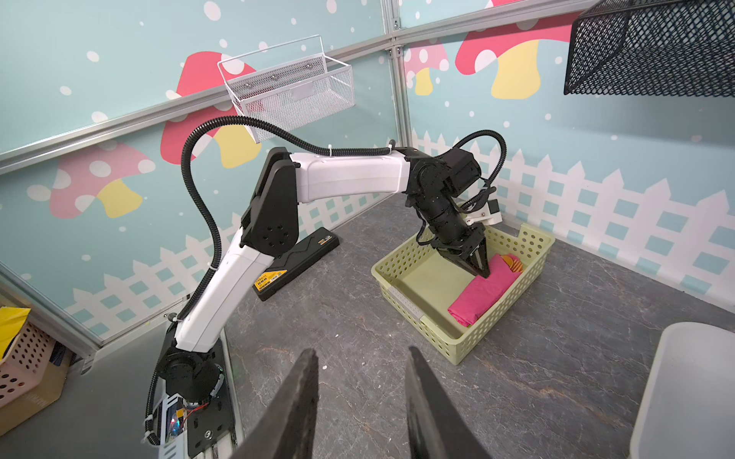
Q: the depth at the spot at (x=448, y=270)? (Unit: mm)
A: 572 millimeters
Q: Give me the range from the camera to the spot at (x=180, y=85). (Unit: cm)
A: 54.7 centimeters
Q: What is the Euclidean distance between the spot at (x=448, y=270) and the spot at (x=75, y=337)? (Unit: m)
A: 0.864 meters
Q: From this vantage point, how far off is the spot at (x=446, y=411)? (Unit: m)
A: 0.064 meters
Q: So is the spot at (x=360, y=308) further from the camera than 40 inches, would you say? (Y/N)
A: N
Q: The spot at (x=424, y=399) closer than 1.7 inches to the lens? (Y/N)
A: N
